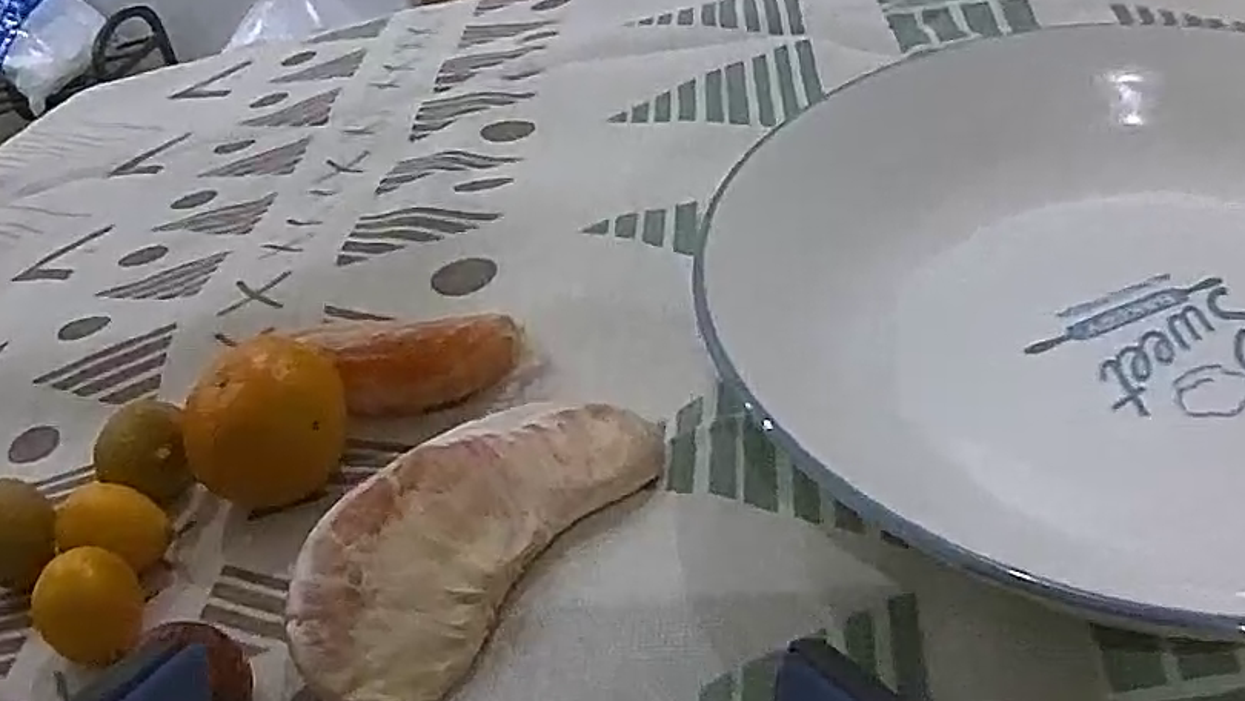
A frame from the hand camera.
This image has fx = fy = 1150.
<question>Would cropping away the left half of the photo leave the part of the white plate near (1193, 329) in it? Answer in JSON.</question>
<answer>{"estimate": "yes"}</answer>
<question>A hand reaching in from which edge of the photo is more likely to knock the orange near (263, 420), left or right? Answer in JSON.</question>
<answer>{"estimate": "left"}</answer>
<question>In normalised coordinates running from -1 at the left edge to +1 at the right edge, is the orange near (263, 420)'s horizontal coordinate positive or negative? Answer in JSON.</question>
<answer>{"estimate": "negative"}</answer>
